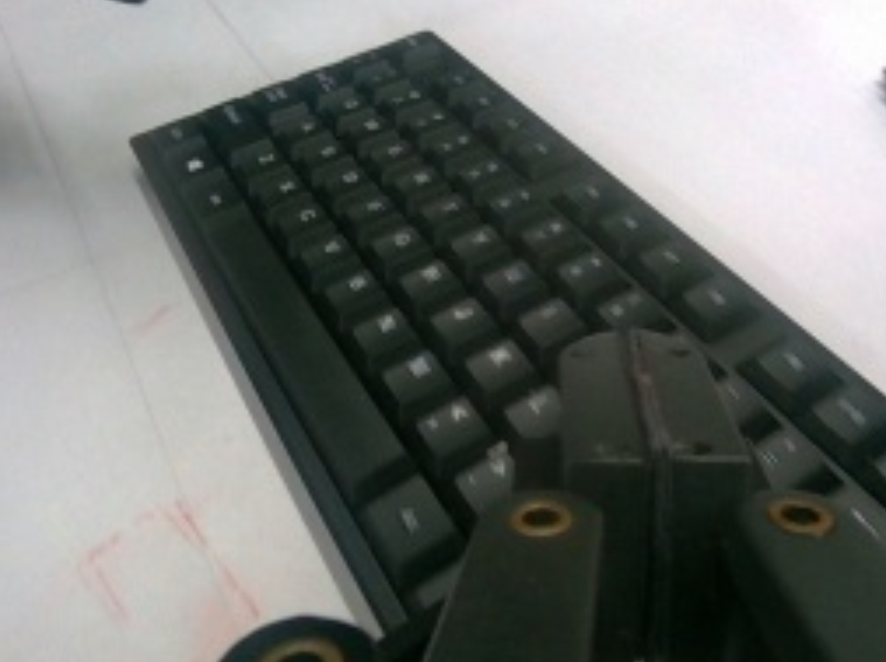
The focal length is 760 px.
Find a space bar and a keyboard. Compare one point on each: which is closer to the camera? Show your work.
Space bar: pixel (358, 446), depth ~ 18.0 cm
Keyboard: pixel (414, 239), depth ~ 22.6 cm
Compare the depths: 18.0 < 22.6
Closer: space bar
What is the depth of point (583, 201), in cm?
23.4
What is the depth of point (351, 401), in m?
0.19
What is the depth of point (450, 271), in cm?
21.7
